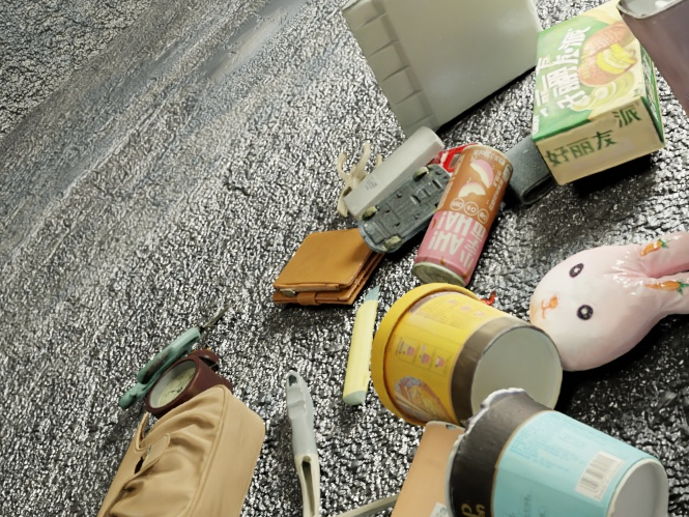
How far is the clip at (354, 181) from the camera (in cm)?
118.2
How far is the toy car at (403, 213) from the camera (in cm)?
104.0
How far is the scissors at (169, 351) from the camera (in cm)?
108.6
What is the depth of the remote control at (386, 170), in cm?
110.9
